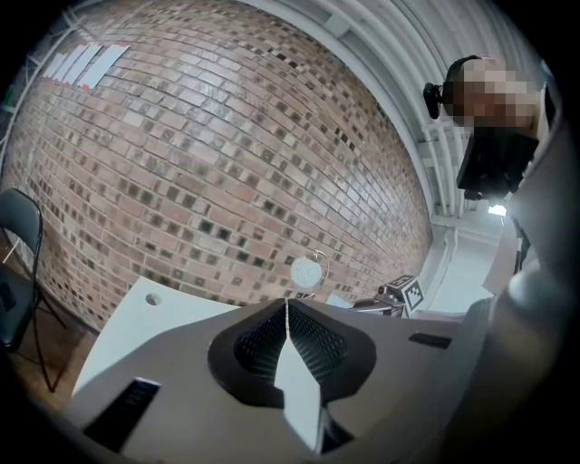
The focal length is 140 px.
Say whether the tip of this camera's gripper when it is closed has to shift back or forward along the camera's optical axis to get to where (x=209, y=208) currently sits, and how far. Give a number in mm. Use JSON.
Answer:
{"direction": "forward", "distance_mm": 371}

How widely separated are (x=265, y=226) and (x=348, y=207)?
1.654ft

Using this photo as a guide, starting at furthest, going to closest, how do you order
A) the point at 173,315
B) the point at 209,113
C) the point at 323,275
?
1. the point at 323,275
2. the point at 209,113
3. the point at 173,315

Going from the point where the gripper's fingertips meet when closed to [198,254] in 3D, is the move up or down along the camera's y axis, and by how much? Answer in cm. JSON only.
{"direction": "down", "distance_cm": 4.7}

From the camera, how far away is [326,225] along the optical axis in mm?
718

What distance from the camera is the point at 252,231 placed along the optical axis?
0.568 metres

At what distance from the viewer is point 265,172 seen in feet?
1.752

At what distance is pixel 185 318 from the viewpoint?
35.5 centimetres

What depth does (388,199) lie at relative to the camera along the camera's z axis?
36.70 inches

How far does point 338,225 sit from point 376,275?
78.0 centimetres

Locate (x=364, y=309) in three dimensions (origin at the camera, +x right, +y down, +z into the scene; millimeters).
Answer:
(160, 163, 233)

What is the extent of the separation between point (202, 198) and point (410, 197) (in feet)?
5.844

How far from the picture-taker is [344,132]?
0.644 metres

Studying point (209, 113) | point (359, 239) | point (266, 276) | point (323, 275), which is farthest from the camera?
point (359, 239)

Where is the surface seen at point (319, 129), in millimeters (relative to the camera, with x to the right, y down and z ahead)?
(164, -502, 581)

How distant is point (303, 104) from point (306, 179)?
38.3 centimetres

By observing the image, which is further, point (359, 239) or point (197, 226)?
point (359, 239)

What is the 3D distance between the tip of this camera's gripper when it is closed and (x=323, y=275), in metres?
0.751

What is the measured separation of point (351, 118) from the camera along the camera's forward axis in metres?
0.642

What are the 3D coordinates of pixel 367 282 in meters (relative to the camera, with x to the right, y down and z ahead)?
(0.712, 0.464, 1.054)

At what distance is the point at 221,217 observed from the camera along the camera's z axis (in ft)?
1.655

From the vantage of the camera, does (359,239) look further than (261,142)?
Yes

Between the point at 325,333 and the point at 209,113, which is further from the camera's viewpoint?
the point at 209,113

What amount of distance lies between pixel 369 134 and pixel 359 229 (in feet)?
2.149

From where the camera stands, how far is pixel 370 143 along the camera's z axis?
2.428 feet

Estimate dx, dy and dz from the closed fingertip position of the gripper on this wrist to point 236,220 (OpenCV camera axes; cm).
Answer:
(-20.7, -9.0, 42.2)

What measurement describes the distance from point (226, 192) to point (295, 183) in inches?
11.86
